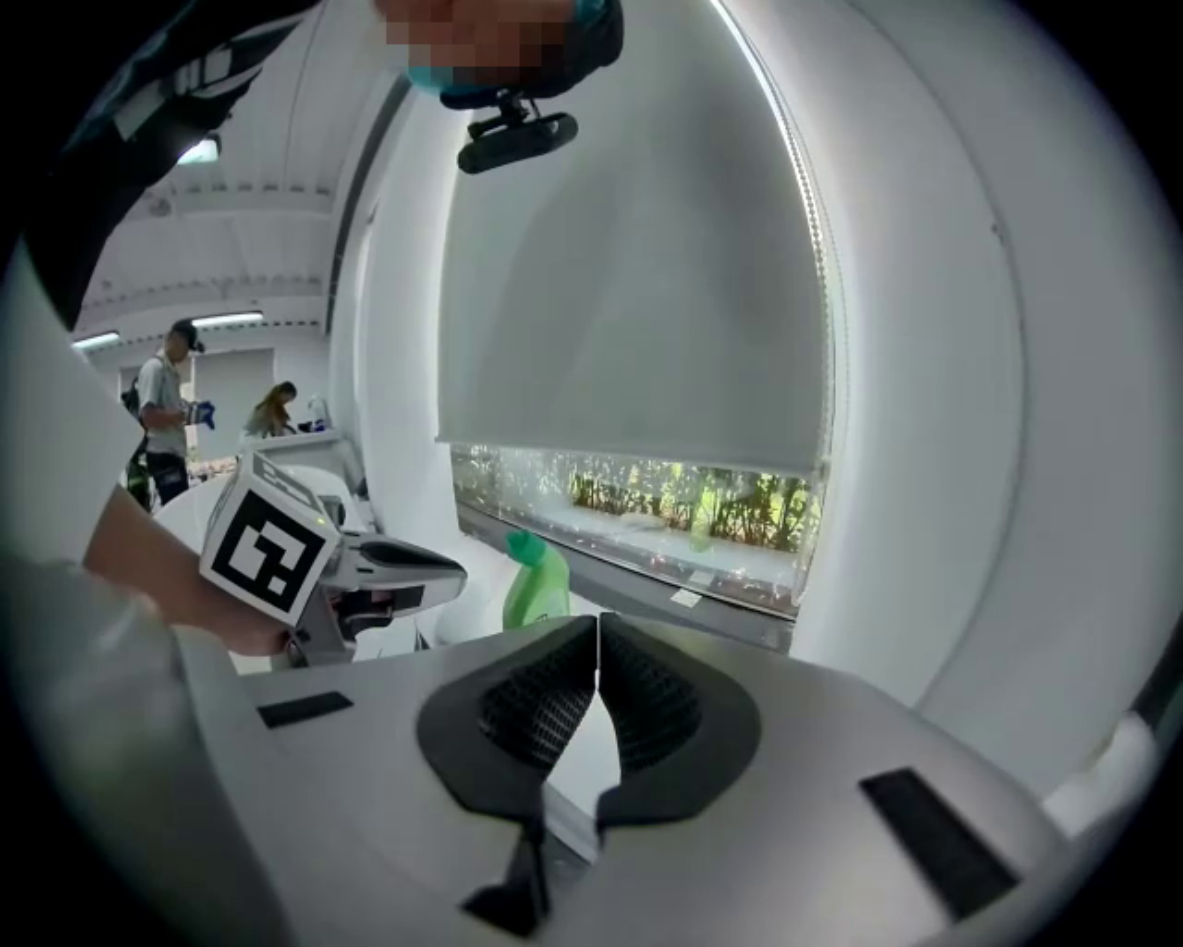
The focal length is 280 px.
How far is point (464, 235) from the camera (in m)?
0.497
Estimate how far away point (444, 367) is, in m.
0.619
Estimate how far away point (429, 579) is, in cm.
19.5
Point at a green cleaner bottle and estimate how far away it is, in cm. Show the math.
Location: (540, 592)
Endpoints: (514, 580), (568, 580)
Span in the image = 568 - 514 = 54 px
Real span ≈ 5.9 cm
Distance from the camera = focal length × real span / span in the image = 280 × 5.9 / 54 = 30.6 cm
